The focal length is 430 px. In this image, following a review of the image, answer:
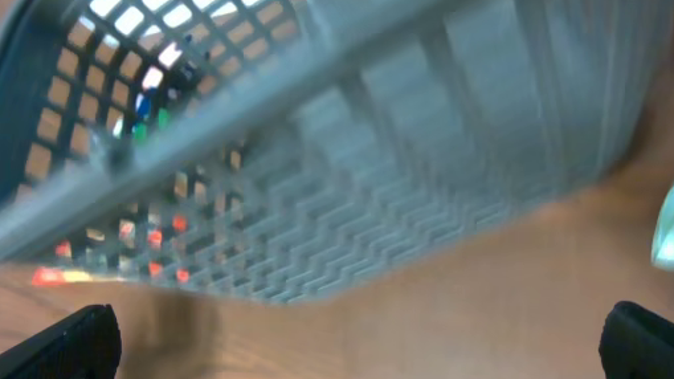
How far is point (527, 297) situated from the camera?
322mm

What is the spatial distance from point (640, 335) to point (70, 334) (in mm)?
107

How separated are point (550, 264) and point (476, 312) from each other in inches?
2.72

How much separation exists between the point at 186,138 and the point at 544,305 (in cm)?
28.5

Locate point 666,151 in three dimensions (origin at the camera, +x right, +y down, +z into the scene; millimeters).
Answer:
(255, -29, 312)

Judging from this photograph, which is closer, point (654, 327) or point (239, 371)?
point (654, 327)

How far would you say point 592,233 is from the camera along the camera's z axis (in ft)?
1.04

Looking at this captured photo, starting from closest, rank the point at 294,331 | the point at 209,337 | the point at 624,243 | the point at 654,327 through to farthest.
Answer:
the point at 654,327 → the point at 624,243 → the point at 294,331 → the point at 209,337

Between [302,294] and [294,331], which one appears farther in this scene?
[294,331]

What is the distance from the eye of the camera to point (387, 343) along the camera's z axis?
1.197 feet

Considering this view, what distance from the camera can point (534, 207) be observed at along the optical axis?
0.34 m

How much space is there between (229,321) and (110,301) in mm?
216

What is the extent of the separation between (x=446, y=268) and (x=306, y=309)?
0.474 ft

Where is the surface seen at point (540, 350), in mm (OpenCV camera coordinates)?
(149, 117, 303)

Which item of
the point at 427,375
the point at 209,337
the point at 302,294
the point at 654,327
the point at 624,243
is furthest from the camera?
the point at 209,337

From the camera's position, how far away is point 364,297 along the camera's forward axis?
1.293ft

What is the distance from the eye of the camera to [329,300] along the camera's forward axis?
41.3cm

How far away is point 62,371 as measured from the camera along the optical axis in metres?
0.08

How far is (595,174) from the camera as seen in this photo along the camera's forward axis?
31.2 cm

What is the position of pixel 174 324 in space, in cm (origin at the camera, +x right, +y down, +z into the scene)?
(-18.5, 15.4, 50.5)

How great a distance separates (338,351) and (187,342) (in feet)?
0.63

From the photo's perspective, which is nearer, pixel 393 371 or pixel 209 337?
pixel 393 371

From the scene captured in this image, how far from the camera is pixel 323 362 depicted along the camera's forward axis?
38.9 centimetres
